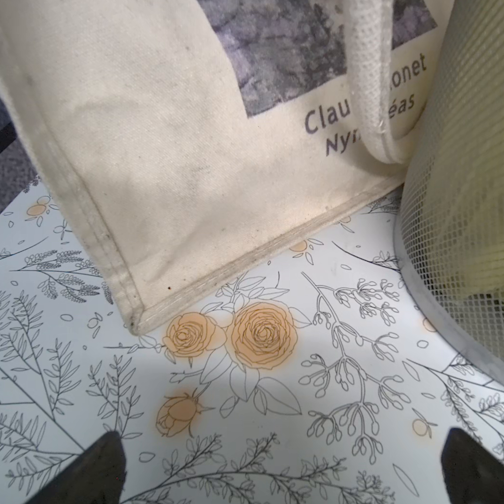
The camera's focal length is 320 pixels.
(1) the cream canvas tote bag located at (163, 147) less than 20 centimetres from the end effector fingertips
Solution: yes
